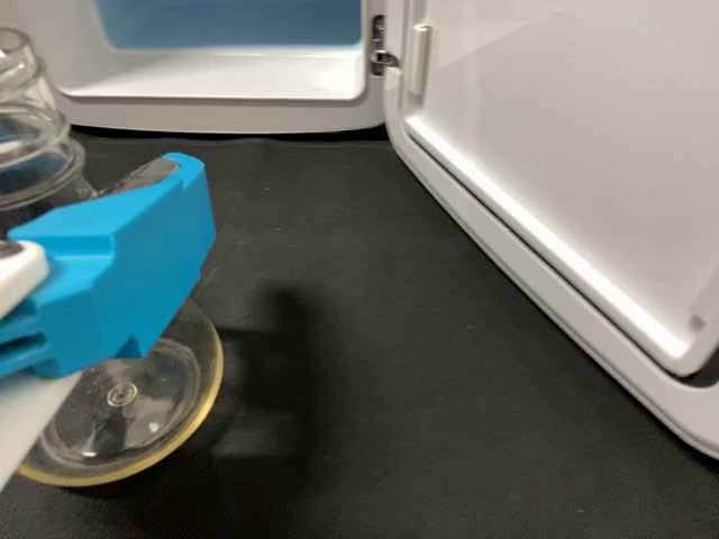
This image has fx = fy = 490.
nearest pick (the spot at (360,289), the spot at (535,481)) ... spot at (535,481)
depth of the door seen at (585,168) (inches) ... 7.2
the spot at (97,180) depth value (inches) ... 12.6
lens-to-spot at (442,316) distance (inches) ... 9.2
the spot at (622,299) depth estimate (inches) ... 7.2
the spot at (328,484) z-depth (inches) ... 7.0
